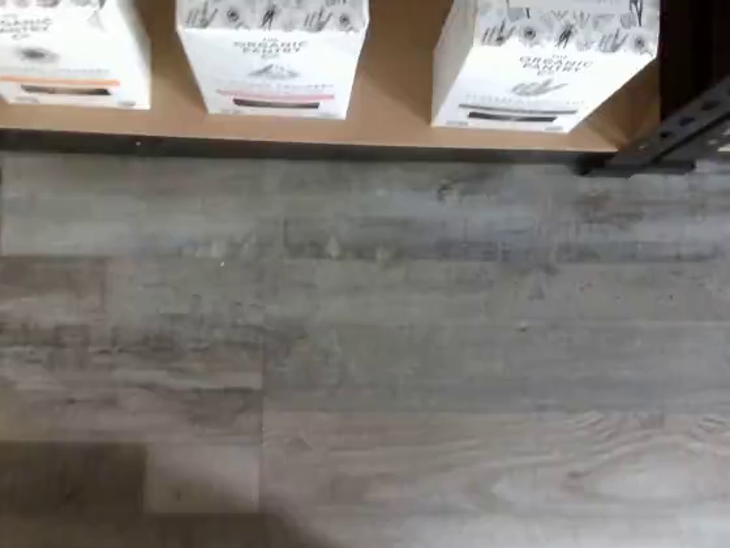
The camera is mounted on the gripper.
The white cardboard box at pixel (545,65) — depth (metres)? 0.535 meters
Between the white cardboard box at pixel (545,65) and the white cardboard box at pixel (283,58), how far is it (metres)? 0.179 meters
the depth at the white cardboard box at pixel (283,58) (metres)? 0.546 meters
